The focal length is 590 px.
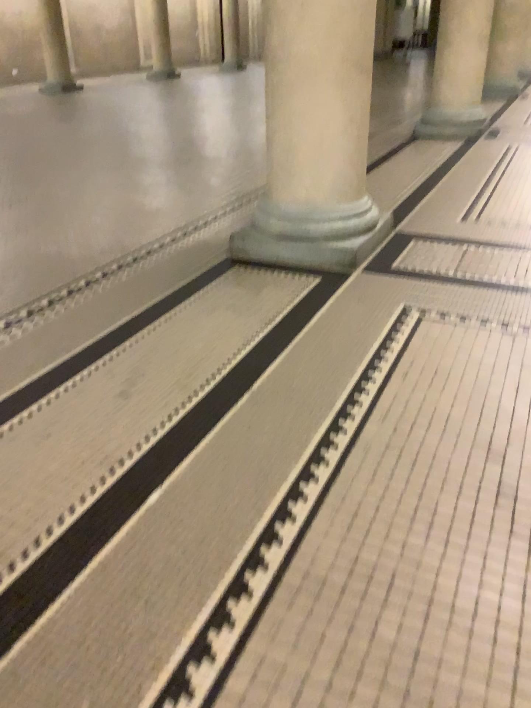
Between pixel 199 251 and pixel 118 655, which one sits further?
pixel 199 251

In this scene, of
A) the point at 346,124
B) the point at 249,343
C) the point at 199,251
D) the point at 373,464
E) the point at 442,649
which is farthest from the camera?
the point at 199,251

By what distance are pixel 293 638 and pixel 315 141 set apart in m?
2.32

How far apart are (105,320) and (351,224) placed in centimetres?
135

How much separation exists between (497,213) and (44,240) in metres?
2.90

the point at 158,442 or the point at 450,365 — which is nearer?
the point at 158,442

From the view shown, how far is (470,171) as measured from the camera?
4.82 metres

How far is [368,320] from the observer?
2.45 metres

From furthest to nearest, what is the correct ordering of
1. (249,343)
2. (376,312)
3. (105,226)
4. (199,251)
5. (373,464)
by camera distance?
(105,226), (199,251), (376,312), (249,343), (373,464)

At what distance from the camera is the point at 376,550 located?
1359 mm

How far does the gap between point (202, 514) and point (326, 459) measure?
39 cm

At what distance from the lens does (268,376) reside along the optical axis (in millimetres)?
2082

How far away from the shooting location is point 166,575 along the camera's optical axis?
4.30 ft

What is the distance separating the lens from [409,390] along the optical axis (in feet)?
6.48

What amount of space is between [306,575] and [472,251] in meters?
2.39

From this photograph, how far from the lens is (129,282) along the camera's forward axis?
2.89 metres

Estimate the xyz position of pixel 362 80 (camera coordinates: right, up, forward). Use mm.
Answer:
(467, 1267, 2803)

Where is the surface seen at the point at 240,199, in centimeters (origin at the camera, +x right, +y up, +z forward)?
(-17, 106, 423)

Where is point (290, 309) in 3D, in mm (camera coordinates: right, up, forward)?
(114, 160, 2576)

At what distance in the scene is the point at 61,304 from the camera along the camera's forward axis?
2.67 metres

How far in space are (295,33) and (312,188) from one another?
0.70 meters

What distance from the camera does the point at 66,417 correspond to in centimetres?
186

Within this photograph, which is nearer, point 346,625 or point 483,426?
point 346,625
